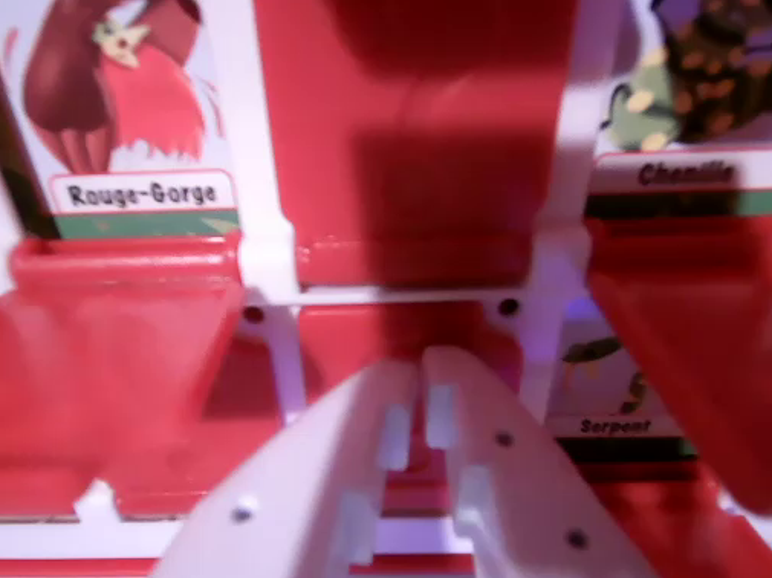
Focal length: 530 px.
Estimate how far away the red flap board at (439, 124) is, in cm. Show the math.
Actual size ≈ 2.8 cm
Edge pixels: (271, 124), (555, 124)
Apparent size = 555 − 271 = 284 px
Distance = focal length × actual size / apparent size = 530 × 2.8 / 284 = 5.2 cm
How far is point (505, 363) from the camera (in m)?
0.068
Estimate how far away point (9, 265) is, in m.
0.061
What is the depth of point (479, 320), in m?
0.064
